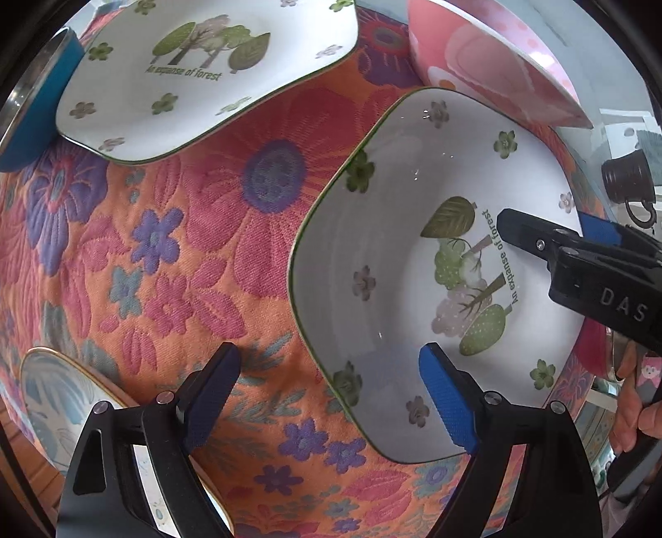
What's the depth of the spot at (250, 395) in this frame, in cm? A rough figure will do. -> approximately 13 centimeters
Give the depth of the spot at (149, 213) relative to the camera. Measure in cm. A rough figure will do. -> approximately 11 centimeters
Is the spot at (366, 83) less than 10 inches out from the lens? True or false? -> true
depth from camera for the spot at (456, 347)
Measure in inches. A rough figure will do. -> approximately 5 inches
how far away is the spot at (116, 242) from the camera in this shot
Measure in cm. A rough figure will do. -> approximately 11 centimeters
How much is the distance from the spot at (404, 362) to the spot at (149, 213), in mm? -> approximately 163 millimeters
